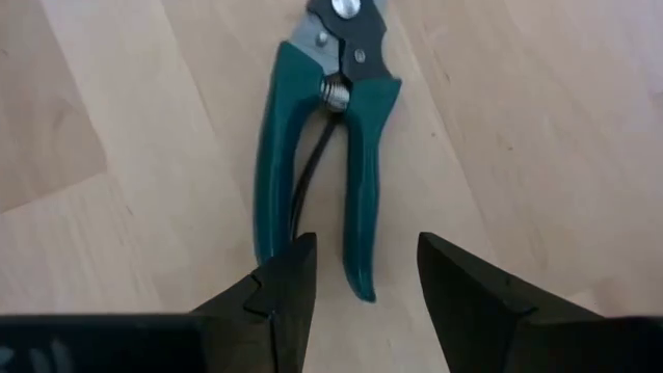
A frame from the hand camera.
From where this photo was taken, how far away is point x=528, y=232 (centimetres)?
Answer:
15.0 cm
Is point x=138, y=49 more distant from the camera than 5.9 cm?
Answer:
yes
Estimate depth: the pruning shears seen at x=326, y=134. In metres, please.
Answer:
0.147 m
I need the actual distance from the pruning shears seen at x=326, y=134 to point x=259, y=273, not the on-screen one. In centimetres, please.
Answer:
8.5 cm
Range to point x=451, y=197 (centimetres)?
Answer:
15.0 cm
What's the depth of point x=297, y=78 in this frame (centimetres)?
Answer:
12.6 cm
